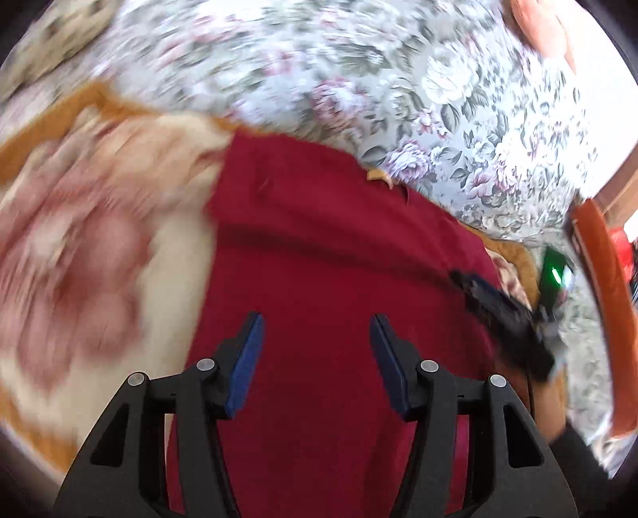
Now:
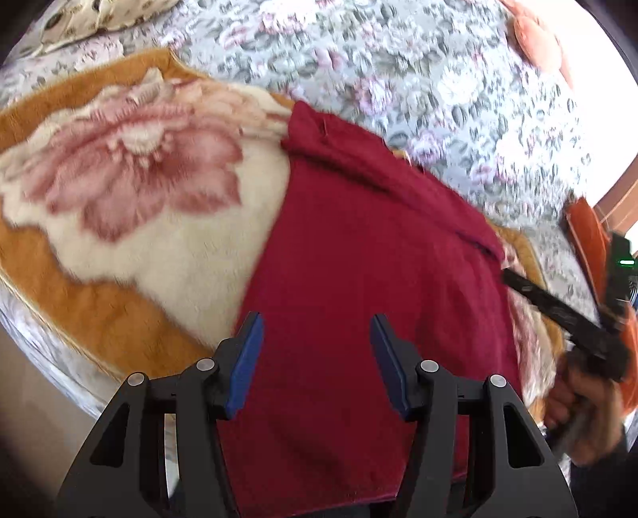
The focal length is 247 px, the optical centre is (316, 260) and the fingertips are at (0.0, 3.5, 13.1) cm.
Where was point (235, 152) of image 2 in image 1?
[140, 246]
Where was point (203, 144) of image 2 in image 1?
[108, 236]
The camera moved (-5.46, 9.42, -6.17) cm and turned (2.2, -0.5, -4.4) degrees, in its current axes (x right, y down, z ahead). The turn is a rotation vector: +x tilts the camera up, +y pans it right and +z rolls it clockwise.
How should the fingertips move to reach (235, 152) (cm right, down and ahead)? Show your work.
In image 1: (140, 246)
Lens distortion: too large to triangulate
Depth by eye ≈ 22.8 cm
Right of the camera ≈ -8.4 cm
Down from the camera ≈ -11.3 cm
Offset = (right, down, depth) − fingertips = (-8.4, -11.3, 22.8) − (0.0, 3.5, 13.1) = (-8.4, -14.8, 9.7) cm
Would closing now pinch that exact spot? no
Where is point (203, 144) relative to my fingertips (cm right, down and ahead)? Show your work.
In image 1: (108, 236)
Lens distortion: too large to triangulate
Depth by eye ≈ 21.5 cm
Right of the camera ≈ -11.7 cm
Down from the camera ≈ -12.1 cm
Offset = (right, down, depth) − fingertips = (-11.7, -12.1, 21.5) − (0.0, 3.5, 13.1) = (-11.7, -15.6, 8.4) cm
Would closing now pinch that exact spot? no
